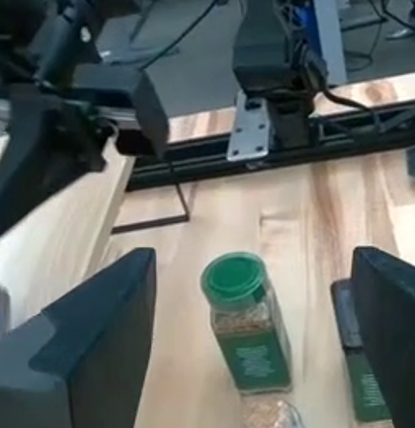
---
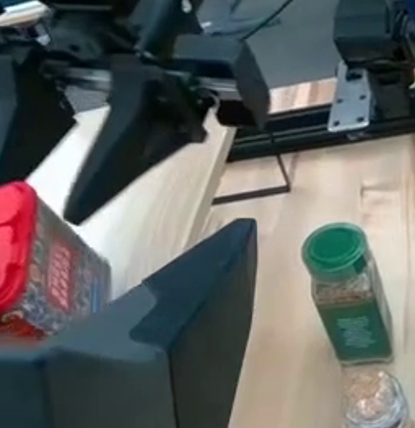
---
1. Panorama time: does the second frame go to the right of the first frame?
no
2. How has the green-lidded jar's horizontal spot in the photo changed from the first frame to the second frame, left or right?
right
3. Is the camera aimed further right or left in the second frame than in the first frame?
left
